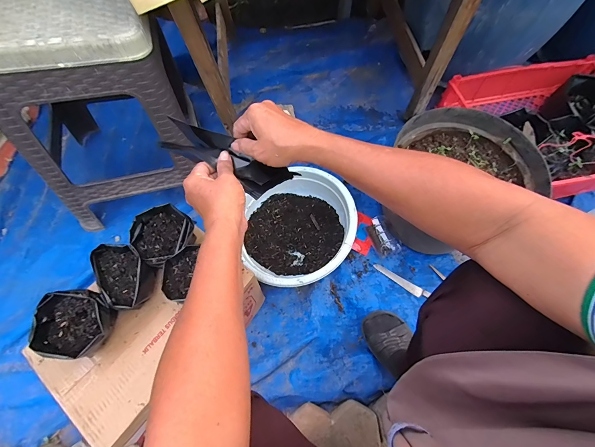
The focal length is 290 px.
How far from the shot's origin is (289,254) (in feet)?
2.526

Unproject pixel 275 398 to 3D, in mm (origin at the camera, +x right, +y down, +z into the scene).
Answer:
(-47, 377, 625)

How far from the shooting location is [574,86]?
92.7 centimetres

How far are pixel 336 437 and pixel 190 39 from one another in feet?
2.699

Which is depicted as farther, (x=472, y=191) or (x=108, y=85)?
(x=108, y=85)

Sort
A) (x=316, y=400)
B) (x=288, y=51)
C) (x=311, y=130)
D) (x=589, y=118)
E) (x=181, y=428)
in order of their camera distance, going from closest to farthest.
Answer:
(x=181, y=428) < (x=311, y=130) < (x=316, y=400) < (x=589, y=118) < (x=288, y=51)

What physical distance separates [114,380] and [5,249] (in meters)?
0.558

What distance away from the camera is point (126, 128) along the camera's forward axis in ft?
3.124

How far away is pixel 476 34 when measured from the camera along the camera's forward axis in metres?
0.832

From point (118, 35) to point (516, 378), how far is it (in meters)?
0.642

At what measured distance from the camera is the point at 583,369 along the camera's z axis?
0.190 metres

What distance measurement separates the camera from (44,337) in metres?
0.464

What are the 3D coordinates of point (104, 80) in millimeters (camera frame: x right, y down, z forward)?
(-323, -239, 487)

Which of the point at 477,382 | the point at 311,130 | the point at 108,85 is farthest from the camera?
the point at 108,85

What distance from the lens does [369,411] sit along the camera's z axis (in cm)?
57.2

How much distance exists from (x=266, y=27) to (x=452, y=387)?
1426 mm

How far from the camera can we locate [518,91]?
987mm

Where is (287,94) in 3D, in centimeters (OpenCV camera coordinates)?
(-3.5, -46.1, 103.8)

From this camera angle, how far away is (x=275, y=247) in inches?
30.38

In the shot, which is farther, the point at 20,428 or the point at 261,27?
the point at 261,27

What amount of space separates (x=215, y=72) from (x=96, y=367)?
0.630 metres

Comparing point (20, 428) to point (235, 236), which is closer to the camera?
point (235, 236)

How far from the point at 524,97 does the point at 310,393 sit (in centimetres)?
116.5
